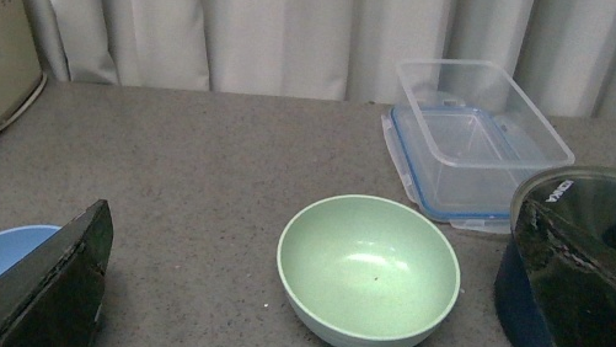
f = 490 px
how far ahead along the gripper direction is the green bowl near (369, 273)
Answer:
Estimated 21 centimetres.
vertical offset, wrist-cam image, gripper line to the green bowl
Answer:
Looks like 26 centimetres down.
In this wrist-cam shot, is the green bowl on the left or the right side of the fingers?
Answer:
Hmm, right.
